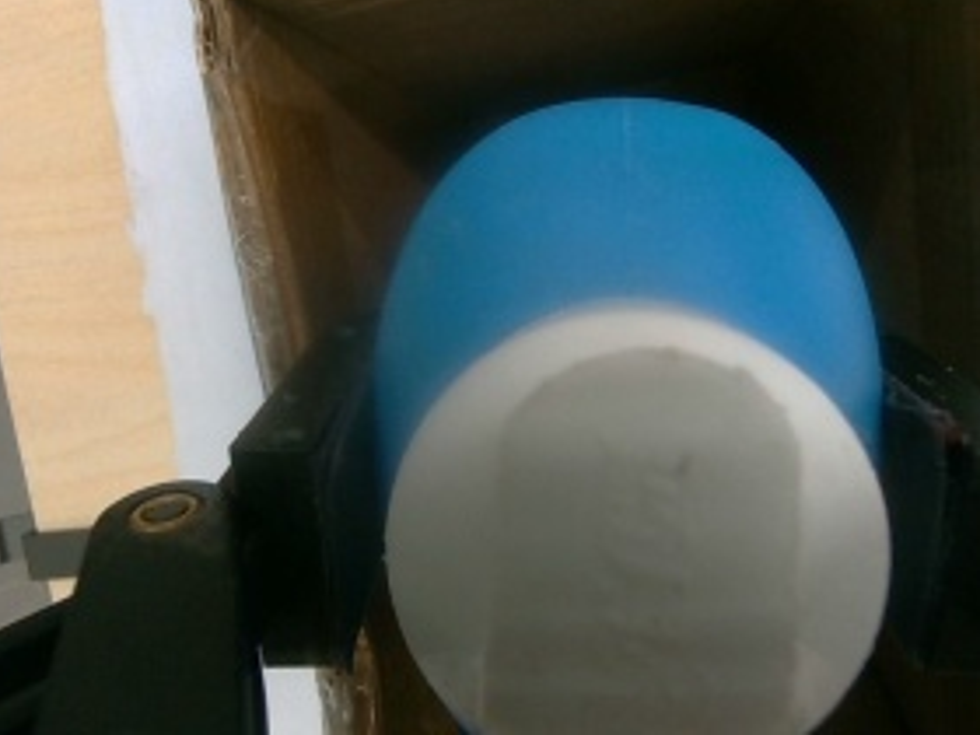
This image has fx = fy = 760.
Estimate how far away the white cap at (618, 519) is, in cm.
6.3
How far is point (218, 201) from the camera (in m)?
0.277
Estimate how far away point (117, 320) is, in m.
0.309
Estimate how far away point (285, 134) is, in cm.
10.8
